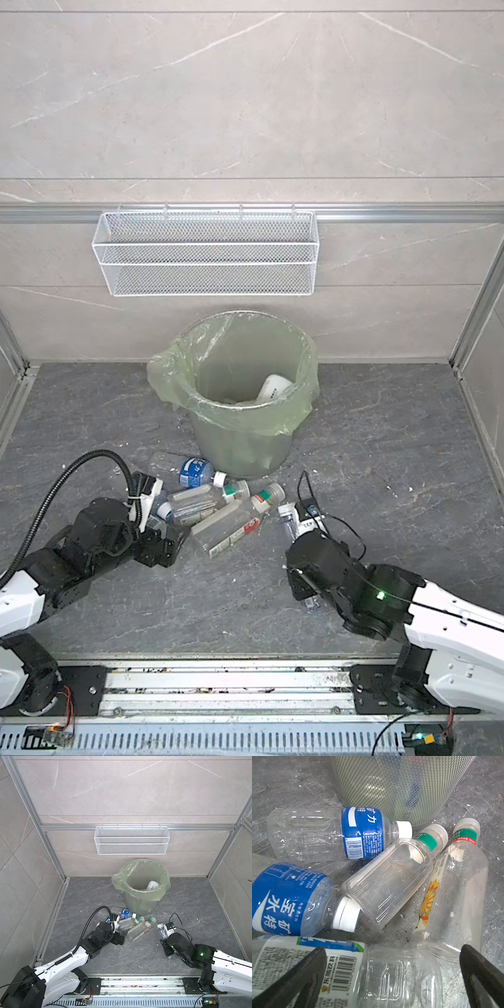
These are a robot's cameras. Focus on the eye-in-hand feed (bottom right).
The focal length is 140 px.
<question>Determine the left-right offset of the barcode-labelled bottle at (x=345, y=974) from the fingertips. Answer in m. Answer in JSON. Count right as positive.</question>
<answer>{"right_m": -0.035}</answer>
